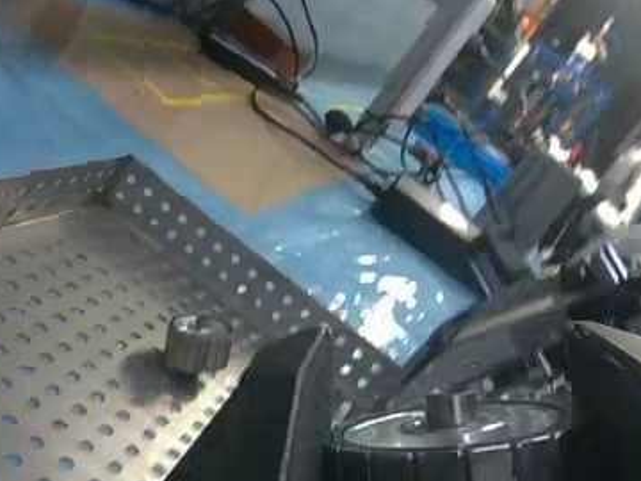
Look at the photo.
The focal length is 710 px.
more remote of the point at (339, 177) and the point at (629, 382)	the point at (339, 177)
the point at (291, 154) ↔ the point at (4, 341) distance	56.6cm
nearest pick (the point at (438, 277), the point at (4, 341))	the point at (4, 341)
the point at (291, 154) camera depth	85.0cm
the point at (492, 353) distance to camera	16.0cm
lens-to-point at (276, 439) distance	6.8cm
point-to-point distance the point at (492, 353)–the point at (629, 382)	8.8cm
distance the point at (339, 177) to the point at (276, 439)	83.4cm
